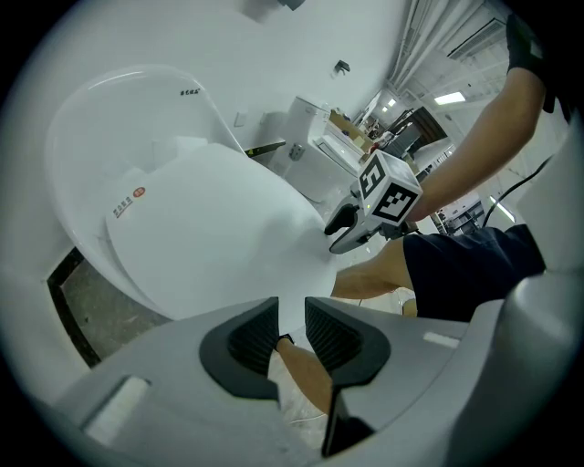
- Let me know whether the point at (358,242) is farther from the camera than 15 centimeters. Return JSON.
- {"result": true}
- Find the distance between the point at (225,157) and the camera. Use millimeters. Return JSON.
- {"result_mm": 286}
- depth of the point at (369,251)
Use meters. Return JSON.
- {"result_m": 1.293}
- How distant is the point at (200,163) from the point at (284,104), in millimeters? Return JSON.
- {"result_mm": 1053}
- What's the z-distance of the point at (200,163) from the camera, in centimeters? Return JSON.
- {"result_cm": 23.9}
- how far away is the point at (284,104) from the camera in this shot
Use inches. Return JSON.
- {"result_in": 33.4}
